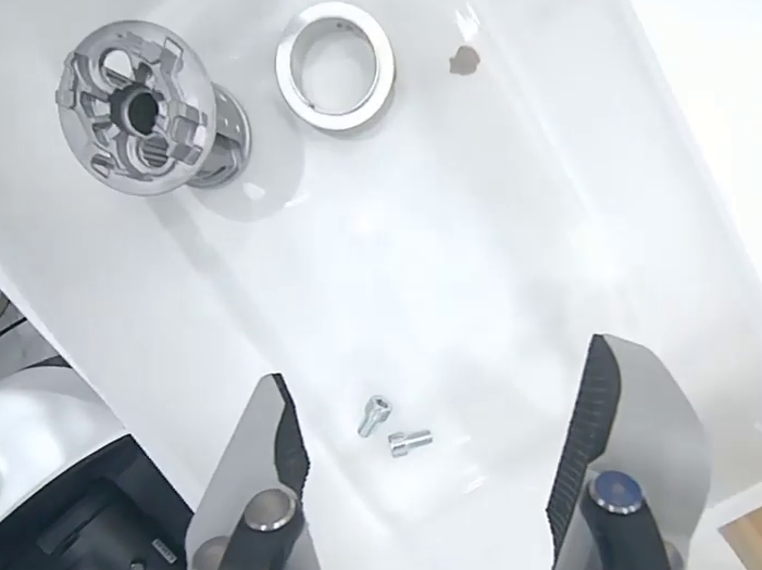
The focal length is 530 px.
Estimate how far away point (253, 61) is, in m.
0.23
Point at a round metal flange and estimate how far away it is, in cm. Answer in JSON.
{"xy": [333, 15], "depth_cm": 21.8}
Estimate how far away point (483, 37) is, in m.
0.23
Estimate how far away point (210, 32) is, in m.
0.22
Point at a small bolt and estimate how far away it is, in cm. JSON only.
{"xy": [376, 409], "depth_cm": 25.7}
